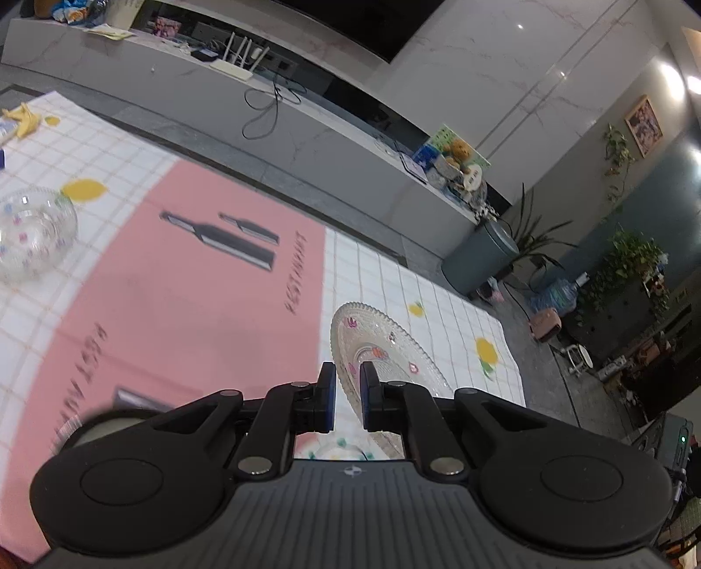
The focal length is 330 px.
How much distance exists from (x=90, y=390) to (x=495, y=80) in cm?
185.1

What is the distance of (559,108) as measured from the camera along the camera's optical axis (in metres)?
1.345

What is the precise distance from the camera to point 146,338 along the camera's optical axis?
0.884ft

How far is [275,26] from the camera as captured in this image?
3.598 feet

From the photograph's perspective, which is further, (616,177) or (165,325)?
(616,177)

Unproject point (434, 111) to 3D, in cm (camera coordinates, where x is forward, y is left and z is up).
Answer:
(143.7, -42.2, 91.6)

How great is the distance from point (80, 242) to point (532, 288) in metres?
2.735

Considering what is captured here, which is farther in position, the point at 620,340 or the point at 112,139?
the point at 620,340

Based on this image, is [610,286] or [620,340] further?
[620,340]

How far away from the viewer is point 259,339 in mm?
353

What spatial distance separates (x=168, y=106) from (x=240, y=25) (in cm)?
50.5

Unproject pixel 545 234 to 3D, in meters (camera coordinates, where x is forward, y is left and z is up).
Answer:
(1.749, -1.205, 0.357)

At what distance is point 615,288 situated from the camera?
201.8 cm

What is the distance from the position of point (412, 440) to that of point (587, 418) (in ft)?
8.936

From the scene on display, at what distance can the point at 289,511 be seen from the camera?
0.153 ft

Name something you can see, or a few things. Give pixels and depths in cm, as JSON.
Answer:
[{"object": "pink-and-white lemon-print mat", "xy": [184, 307], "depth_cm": 31.7}]

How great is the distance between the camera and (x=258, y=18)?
3.456ft

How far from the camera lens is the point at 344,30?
1069 mm
